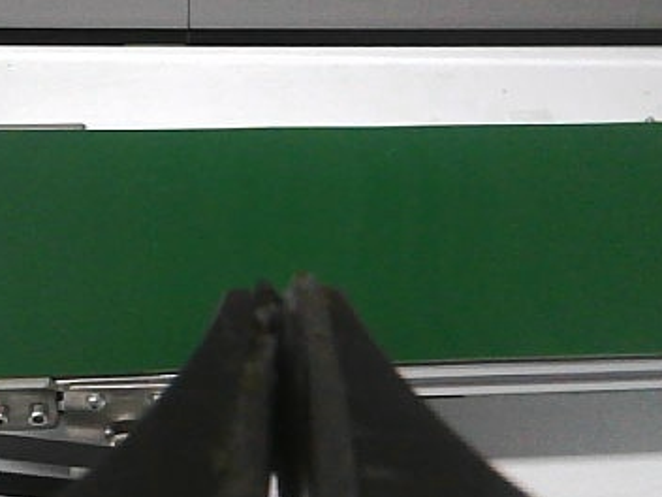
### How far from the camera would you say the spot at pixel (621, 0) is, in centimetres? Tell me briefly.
In this image, the depth of the spot at pixel (621, 0) is roughly 66 cm.

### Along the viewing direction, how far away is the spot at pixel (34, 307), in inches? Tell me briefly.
In this image, the depth of the spot at pixel (34, 307) is roughly 15 in.

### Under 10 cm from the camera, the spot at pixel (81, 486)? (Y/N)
Y.

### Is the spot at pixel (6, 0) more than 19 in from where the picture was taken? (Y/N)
Y.

